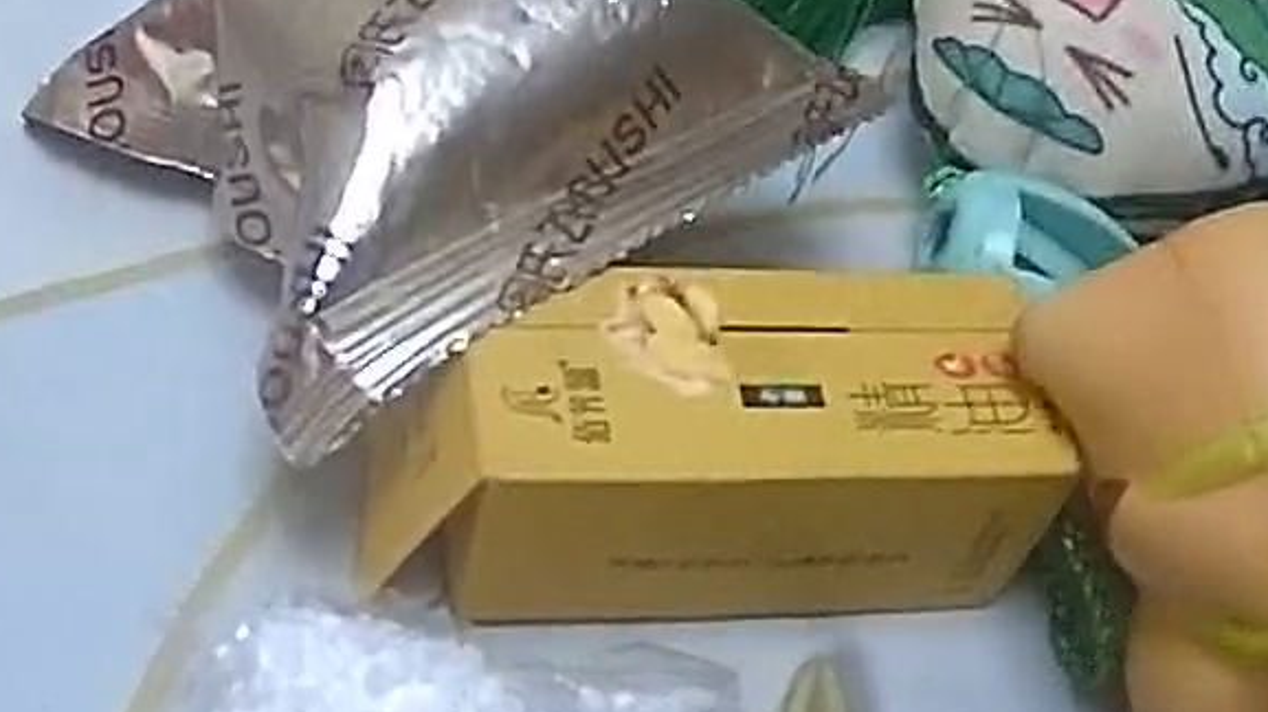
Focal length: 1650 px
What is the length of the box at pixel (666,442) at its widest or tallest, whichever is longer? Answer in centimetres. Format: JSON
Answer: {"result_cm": 8.0}
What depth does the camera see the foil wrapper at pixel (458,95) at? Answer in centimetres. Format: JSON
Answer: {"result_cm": 19.4}
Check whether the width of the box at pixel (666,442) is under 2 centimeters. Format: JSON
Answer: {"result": false}
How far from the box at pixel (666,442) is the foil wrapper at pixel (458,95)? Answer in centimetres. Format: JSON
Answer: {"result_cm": 5.0}
